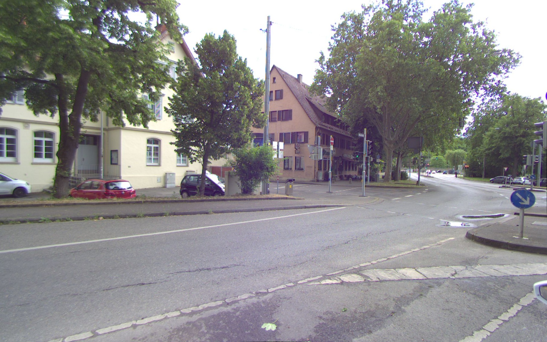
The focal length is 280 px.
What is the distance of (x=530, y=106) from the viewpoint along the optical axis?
5686 cm

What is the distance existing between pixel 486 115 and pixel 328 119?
2310 inches

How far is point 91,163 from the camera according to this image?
2269cm

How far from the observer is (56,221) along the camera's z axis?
7.04 m

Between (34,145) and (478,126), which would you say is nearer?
(34,145)

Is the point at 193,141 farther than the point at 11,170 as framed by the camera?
No

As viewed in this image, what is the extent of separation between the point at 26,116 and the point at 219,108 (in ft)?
51.7

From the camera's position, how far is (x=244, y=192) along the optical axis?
1304cm

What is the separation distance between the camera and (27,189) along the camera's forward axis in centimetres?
1721

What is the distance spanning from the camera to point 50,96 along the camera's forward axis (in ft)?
37.0

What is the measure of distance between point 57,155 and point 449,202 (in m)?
17.4

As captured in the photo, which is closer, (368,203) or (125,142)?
(368,203)

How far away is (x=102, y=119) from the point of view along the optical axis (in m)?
22.4

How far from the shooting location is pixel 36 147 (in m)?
22.3

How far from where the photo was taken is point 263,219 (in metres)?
8.28

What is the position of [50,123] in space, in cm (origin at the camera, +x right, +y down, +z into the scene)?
(-1593, -336, 1985)

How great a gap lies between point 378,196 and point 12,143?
26587 millimetres

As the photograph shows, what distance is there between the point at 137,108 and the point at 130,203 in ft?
20.0

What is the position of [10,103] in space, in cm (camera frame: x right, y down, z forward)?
(-1719, -436, 1821)

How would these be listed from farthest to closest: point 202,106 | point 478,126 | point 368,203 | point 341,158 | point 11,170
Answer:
1. point 478,126
2. point 341,158
3. point 11,170
4. point 368,203
5. point 202,106

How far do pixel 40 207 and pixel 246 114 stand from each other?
25.3 ft

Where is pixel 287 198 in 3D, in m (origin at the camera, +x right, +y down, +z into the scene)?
(0.50, 1.09, 12.28)

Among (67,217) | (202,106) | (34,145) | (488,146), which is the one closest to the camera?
(67,217)
